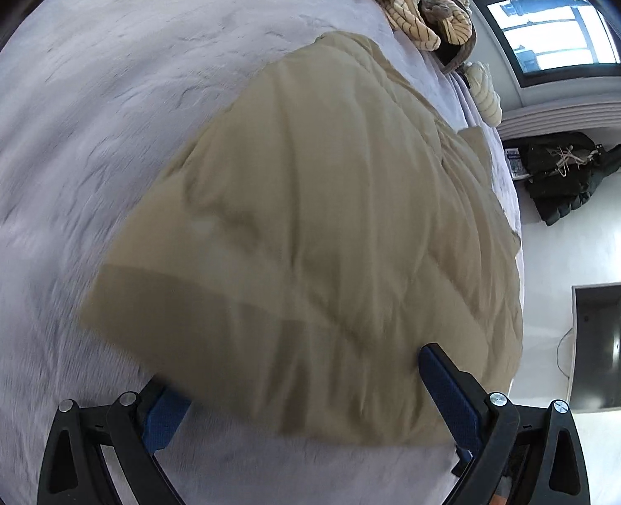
Comparing how far the spot at pixel [469, 238] and the spot at pixel [391, 337] are from the camera, the farther is the spot at pixel [469, 238].
Taking depth into account, the spot at pixel [143, 165] and the spot at pixel [405, 307] are 13 cm apart.
A straight line from the spot at pixel [149, 84] to the spot at pixel [469, 238] would be 19 cm long.
Measured from the camera, the spot at pixel [143, 165] is 9 cm away.
Going straight from the spot at pixel [465, 267] to the spot at pixel [391, 337] covers 6 cm.
Relative to the camera, the spot at pixel [465, 267] sits at a depth of 12 cm.
The spot at pixel [405, 307] appears at a camera distance of 11 cm.
